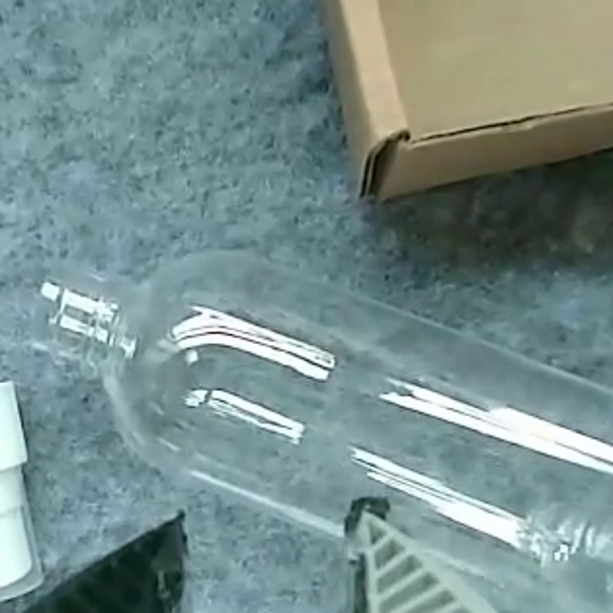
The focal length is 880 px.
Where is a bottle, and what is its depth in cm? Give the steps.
Pixel: (286, 391)
Edges: (317, 529), (402, 313)
Size in pixels = sqrt((402 - 317)^2 + (529 - 313)^2) = 232 px
Actual size: about 4.6 cm
Distance = focal length * actual size / size in pixels = 880 * 4.6 / 232 = 17.4 cm
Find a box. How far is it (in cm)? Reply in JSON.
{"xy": [481, 63], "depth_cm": 16.4}
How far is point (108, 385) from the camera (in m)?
0.178
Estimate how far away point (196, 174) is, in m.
0.174
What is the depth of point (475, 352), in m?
0.169
